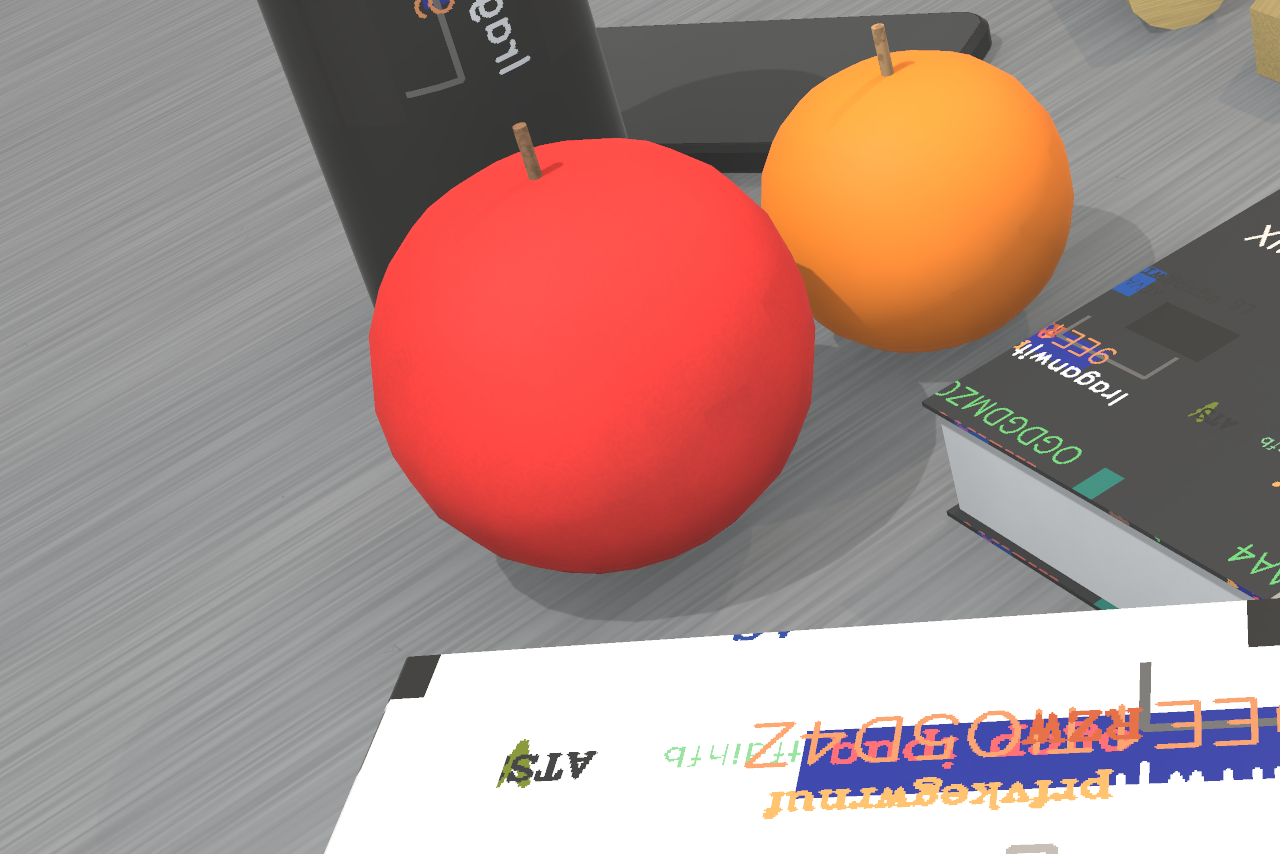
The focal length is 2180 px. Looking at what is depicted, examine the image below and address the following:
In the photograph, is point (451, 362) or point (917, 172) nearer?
point (451, 362)

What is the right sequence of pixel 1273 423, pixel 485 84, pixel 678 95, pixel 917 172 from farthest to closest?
pixel 678 95
pixel 485 84
pixel 917 172
pixel 1273 423

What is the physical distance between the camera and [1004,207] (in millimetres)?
410

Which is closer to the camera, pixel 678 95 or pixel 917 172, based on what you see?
pixel 917 172

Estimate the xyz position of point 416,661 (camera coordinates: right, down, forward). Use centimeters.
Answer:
(-2.9, 3.0, 28.2)

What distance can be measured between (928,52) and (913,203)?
39mm

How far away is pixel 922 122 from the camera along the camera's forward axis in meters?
0.411

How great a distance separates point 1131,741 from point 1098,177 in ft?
0.880

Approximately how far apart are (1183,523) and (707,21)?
1.017 feet

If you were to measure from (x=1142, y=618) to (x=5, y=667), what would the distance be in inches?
10.34

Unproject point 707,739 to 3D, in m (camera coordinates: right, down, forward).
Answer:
(0.008, 0.037, 0.255)

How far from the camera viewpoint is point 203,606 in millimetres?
437

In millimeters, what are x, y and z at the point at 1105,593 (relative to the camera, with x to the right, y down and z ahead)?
(78, 28, 365)

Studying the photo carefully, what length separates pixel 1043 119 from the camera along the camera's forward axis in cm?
42.3

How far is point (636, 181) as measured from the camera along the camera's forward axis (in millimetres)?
378

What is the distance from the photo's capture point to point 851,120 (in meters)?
0.416

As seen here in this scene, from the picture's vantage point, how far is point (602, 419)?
364mm

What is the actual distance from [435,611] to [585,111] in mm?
116

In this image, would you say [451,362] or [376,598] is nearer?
[451,362]

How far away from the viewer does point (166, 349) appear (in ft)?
1.749

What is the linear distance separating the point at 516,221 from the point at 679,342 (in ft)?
0.118

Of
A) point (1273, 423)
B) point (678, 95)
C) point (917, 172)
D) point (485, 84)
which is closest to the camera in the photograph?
point (1273, 423)

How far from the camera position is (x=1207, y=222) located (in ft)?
1.503
